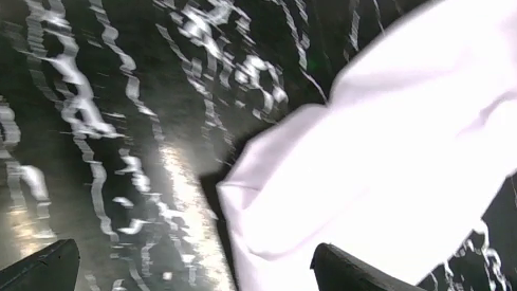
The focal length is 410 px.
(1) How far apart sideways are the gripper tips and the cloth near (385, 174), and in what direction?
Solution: 14.8 cm to the right.
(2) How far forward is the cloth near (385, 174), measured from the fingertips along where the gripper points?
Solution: 14.7 cm.
